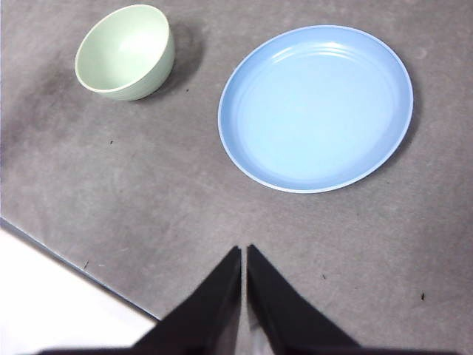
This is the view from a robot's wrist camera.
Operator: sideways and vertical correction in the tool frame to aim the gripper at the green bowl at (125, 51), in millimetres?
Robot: 165 mm left, 66 mm up
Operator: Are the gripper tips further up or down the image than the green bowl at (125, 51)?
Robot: Down
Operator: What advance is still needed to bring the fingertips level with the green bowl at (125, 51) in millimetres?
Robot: 400 mm
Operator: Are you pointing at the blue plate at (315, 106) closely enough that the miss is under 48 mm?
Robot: No
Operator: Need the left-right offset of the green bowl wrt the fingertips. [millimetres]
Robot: 165 mm left
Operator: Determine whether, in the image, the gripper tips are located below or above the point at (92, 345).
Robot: Above
